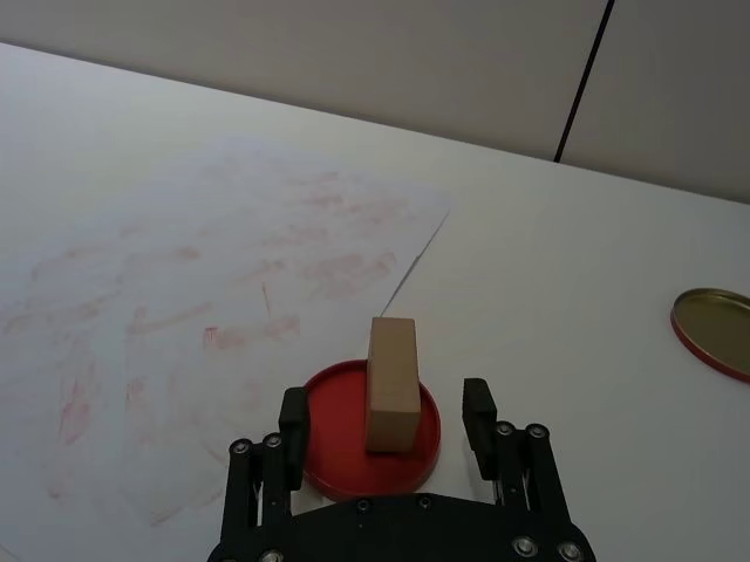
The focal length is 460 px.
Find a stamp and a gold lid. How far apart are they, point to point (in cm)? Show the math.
Stamp: pixel (391, 382), depth ≈ 18.0 cm
Gold lid: pixel (714, 330), depth ≈ 25.8 cm
Gap across the image ≈ 18.6 cm
Depth gap = 25.8 − 18.0 = 7.8 cm
Total distance = √(gap across the image² + depth gap²) = √(18.6² + 7.8²) = 20.2 cm
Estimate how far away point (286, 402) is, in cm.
16.7
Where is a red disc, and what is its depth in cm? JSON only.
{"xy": [331, 451], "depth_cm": 19.8}
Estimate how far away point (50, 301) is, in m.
0.256
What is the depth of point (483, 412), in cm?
16.0
